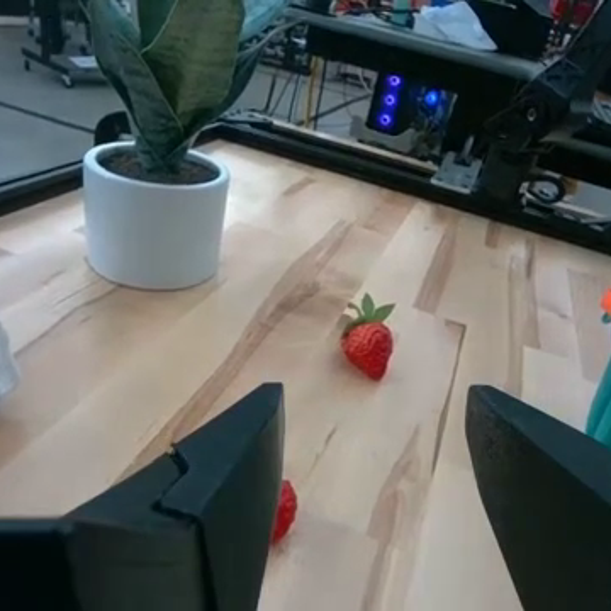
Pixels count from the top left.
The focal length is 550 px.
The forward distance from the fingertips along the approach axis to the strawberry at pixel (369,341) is 251 millimeters.
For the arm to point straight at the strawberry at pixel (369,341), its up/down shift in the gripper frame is 95 millimeters down.
